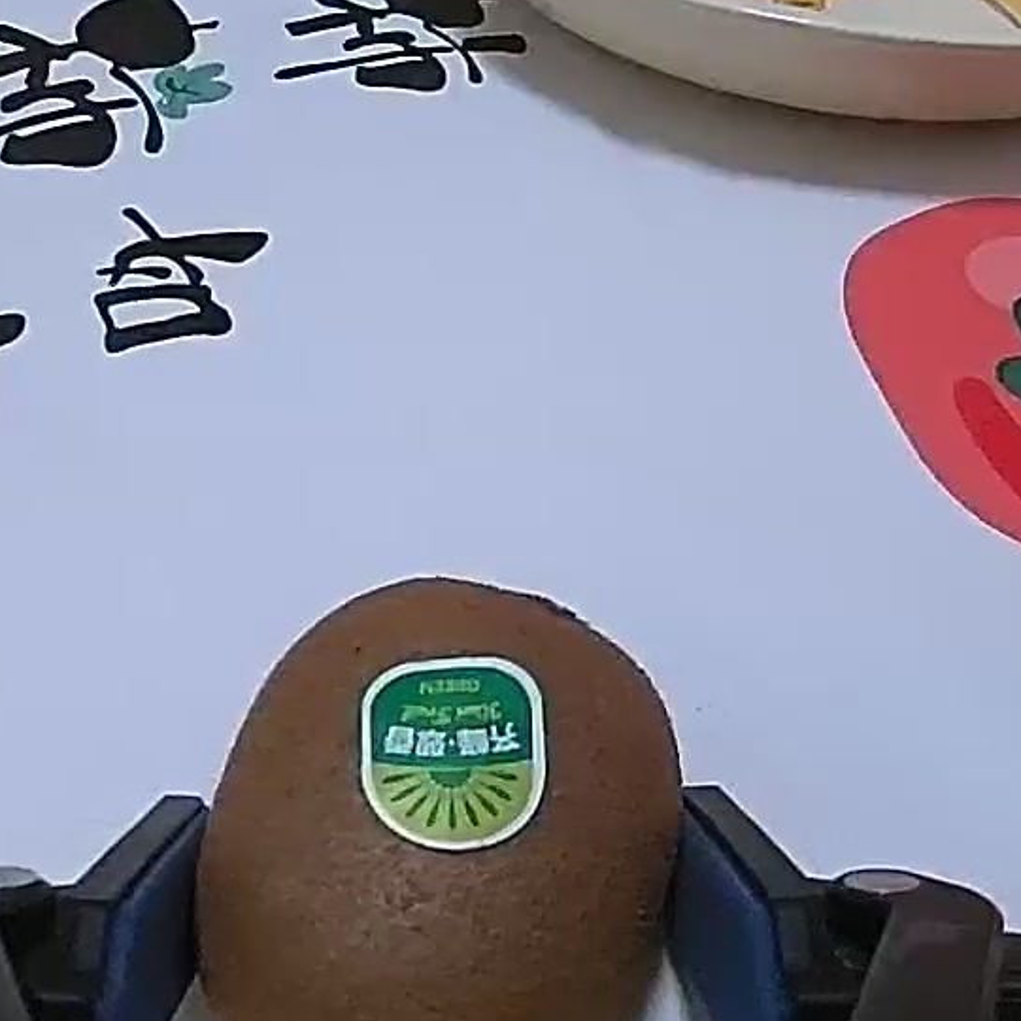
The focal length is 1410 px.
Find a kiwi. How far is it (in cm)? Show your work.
Location: (440, 867)
Edge pixels: (198, 859), (659, 920)
Size in pixels = sqrt((659 - 198)^2 + (920 - 859)^2) = 465 px
Actual size ≈ 4.4 cm
Distance from the camera = focal length * actual size / size in pixels = 1410 * 4.4 / 465 = 13.3 cm
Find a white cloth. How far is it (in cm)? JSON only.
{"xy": [467, 406], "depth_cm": 21.4}
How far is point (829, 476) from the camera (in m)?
0.202
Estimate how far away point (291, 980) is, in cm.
12.1
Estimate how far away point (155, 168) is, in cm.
26.0
